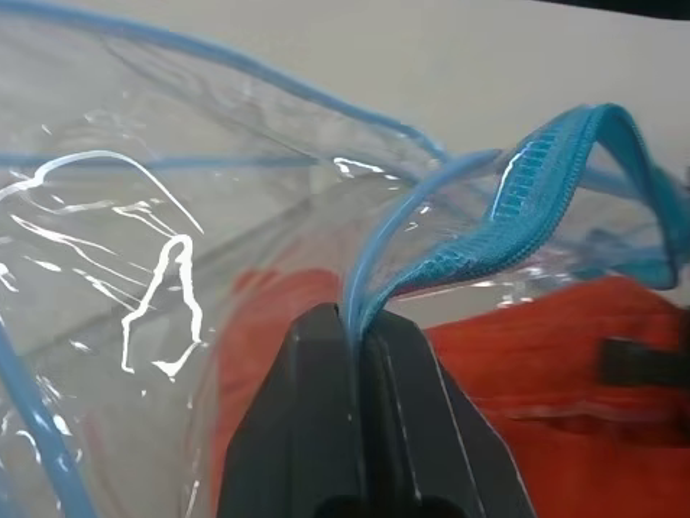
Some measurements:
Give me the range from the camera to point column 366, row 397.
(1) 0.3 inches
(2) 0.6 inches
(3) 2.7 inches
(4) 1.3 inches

3

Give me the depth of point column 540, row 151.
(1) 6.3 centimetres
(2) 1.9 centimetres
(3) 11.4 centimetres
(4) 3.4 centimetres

3

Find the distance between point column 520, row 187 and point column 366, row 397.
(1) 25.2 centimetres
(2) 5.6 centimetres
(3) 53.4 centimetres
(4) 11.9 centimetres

2

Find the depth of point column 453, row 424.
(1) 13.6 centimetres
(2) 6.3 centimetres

2

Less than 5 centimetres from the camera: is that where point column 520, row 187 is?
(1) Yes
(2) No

2

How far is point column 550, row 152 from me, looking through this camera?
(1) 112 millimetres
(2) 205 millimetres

1

